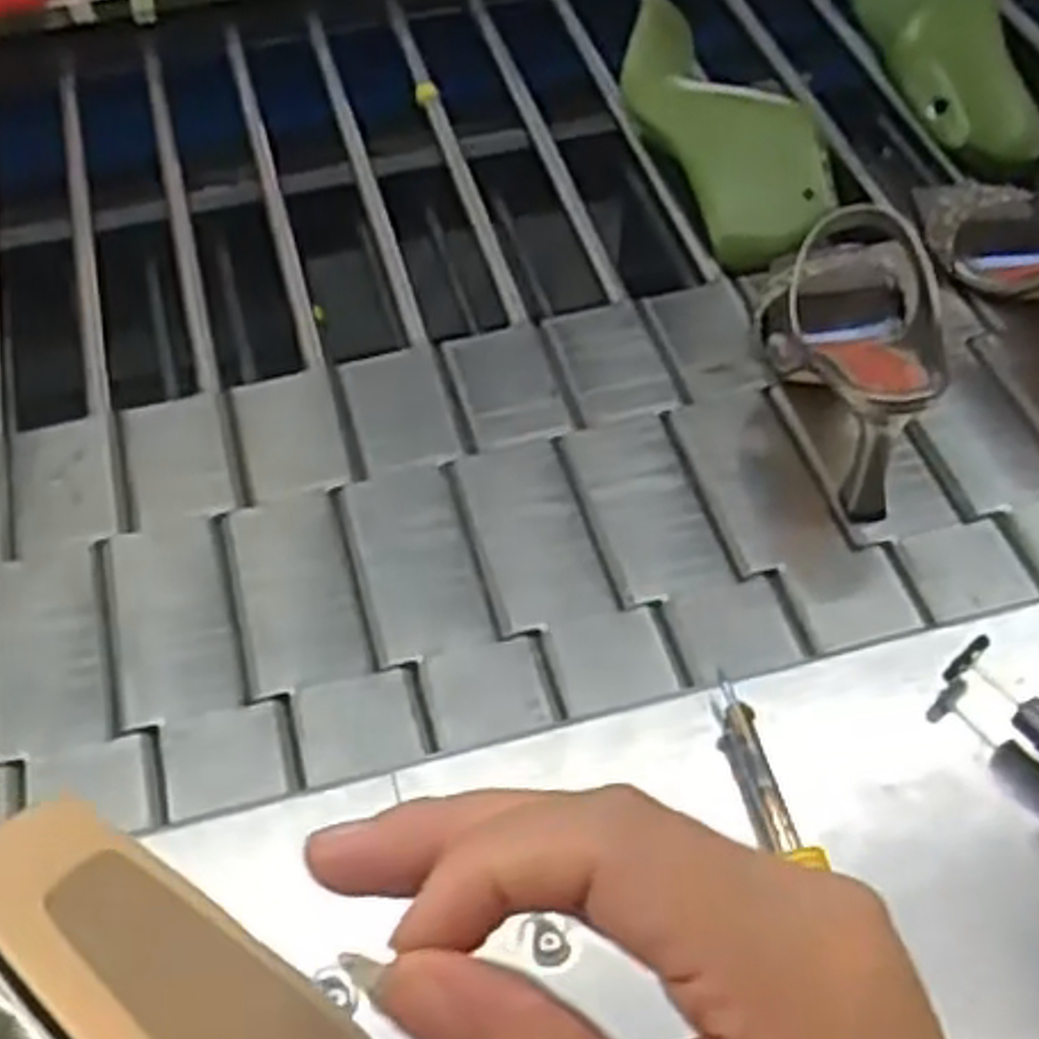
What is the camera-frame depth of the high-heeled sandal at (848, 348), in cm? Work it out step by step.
Opposite edges: (764, 284), (884, 517)
Physical span across the line of sight ≈ 14.5 cm
Apparent span = √((884 - 764)² + (517 - 284)²) = 262 px
Focal length ≈ 1290 px
Depth = focal length × physical span / apparent span = 1290 × 14.5 / 262 = 71.4 cm
